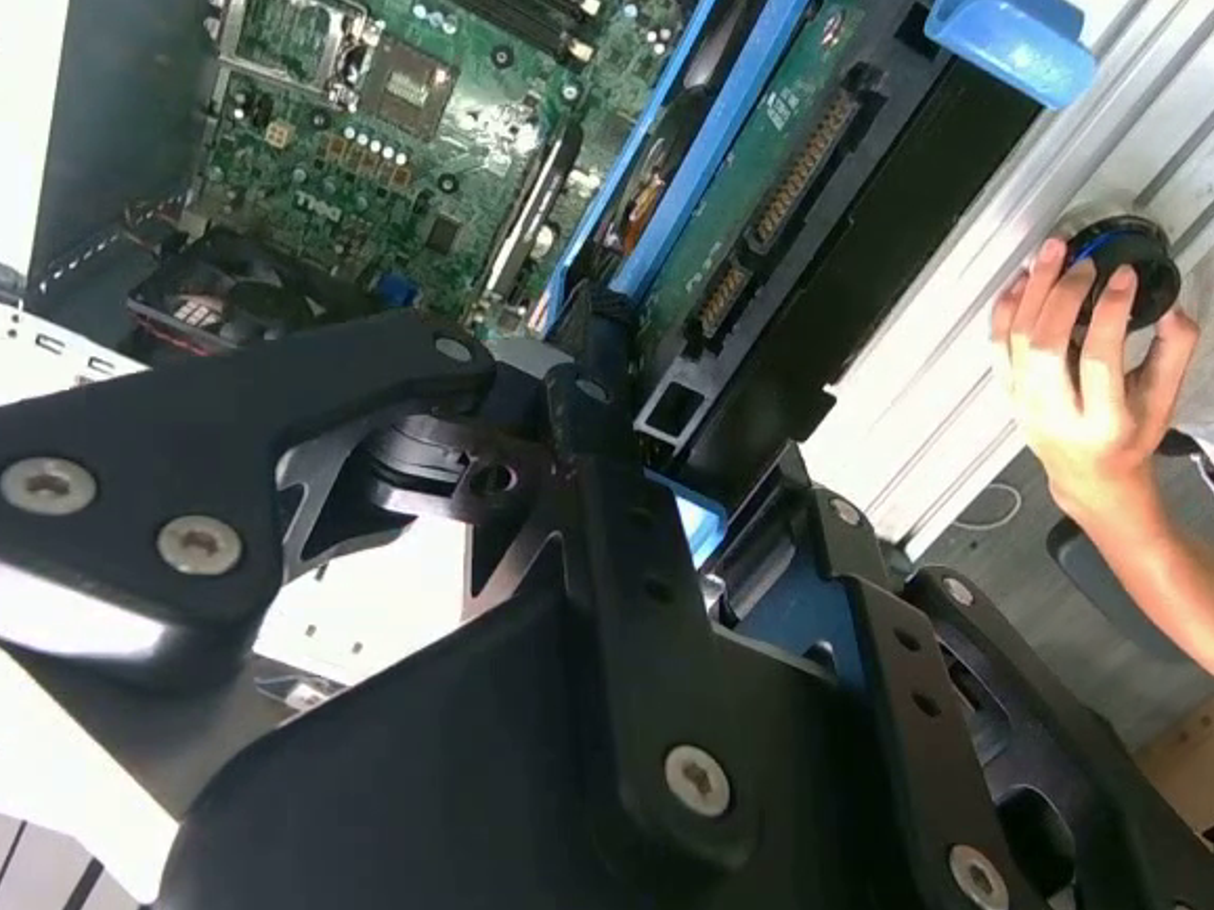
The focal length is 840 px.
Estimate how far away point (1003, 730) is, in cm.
10.3
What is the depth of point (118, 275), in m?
0.389
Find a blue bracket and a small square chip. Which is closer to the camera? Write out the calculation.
Blue bracket: pixel (996, 15), depth ~ 9.3 cm
Small square chip: pixel (409, 87), depth ~ 43.2 cm
Compare the depths: 9.3 < 43.2
Closer: blue bracket
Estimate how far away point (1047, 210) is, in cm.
47.8
